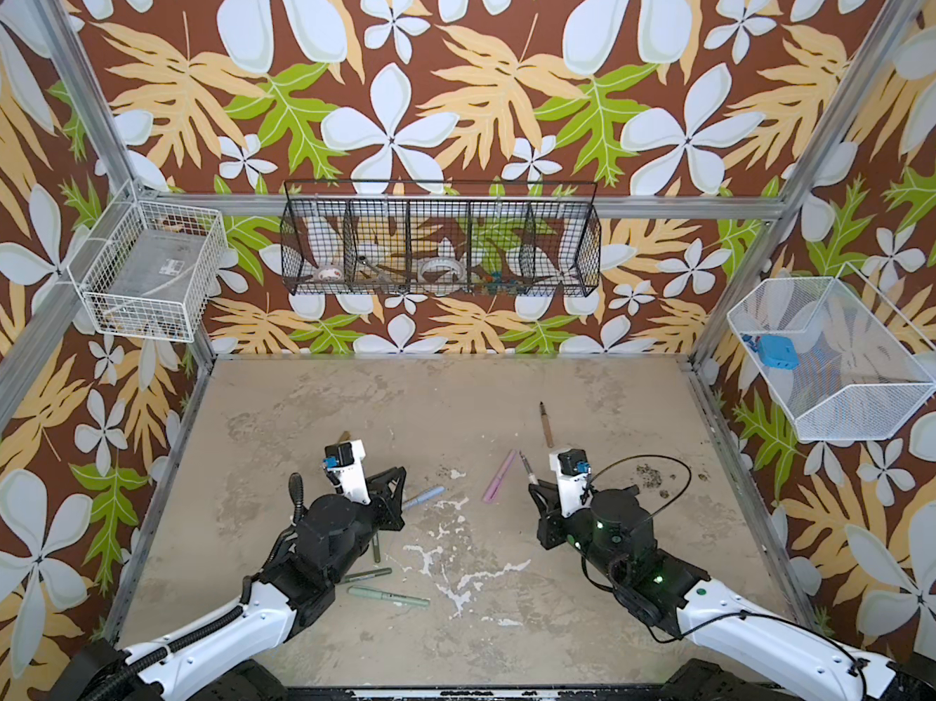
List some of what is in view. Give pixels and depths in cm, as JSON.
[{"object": "brown pen", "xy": [546, 428], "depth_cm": 109.6}, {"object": "black wire basket", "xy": [411, 237], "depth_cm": 98.4}, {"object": "blue object in basket", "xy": [775, 351], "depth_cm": 87.5}, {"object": "white wire basket", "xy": [152, 270], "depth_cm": 87.7}, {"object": "white mesh basket", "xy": [845, 368], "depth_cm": 82.2}]
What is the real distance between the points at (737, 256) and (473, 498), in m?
0.732
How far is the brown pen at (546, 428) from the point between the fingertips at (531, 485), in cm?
29.8
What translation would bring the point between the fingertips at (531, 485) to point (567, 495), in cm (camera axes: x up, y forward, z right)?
0.1, -10.7, 2.8
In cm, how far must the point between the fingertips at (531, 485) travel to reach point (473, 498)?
19.0
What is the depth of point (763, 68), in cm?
79.1
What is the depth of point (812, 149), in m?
0.867
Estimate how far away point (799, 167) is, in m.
0.896
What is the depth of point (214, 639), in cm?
50.6
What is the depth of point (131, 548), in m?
0.968
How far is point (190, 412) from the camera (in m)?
1.177
